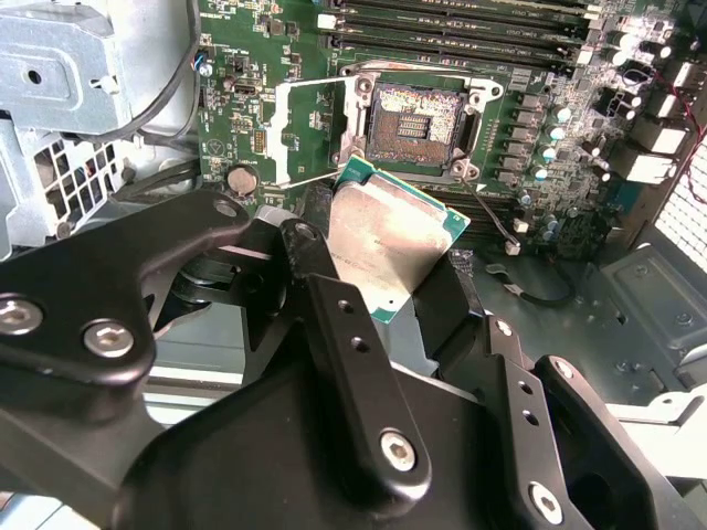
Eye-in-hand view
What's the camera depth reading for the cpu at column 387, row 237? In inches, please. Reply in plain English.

I'd estimate 5.6 in.

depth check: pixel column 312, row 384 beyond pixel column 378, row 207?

No.

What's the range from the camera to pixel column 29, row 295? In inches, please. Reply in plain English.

Close to 2.6 in.

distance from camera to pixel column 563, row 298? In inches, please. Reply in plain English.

Around 12.0 in.

